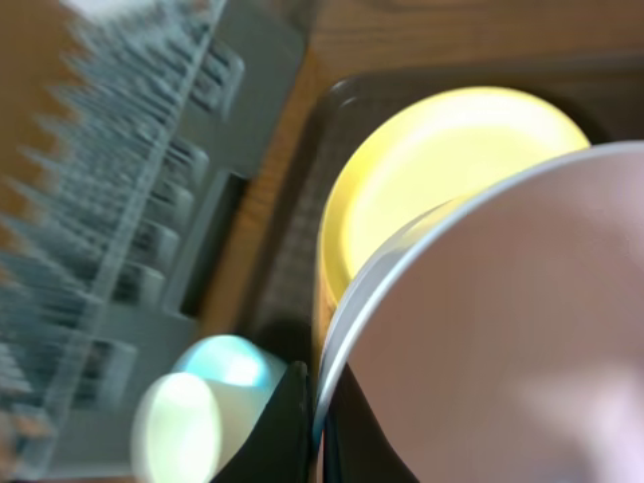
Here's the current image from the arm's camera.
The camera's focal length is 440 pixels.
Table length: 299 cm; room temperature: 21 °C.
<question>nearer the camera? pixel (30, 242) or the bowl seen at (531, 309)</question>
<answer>the bowl seen at (531, 309)</answer>
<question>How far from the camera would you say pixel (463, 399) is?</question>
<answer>11.8 cm</answer>
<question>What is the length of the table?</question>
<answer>299 cm</answer>
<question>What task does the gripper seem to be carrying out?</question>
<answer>It seems to be moving dishes between a tray and a dish rack.</answer>
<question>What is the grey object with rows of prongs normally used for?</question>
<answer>Holding dishes to dry</answer>
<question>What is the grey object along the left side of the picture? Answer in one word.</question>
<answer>Rack</answer>
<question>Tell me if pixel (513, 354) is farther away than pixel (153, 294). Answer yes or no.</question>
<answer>no</answer>
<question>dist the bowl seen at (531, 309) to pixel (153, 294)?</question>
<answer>34.7 cm</answer>
